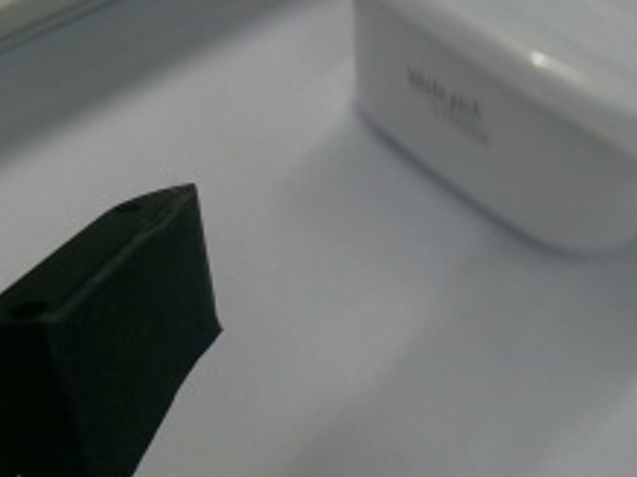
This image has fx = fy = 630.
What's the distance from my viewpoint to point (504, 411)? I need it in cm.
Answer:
15.2
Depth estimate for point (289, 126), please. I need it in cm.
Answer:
21.0
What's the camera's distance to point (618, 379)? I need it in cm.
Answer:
15.6
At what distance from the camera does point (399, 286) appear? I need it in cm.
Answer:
17.4
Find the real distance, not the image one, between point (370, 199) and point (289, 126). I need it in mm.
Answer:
39
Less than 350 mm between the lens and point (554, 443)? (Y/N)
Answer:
Y
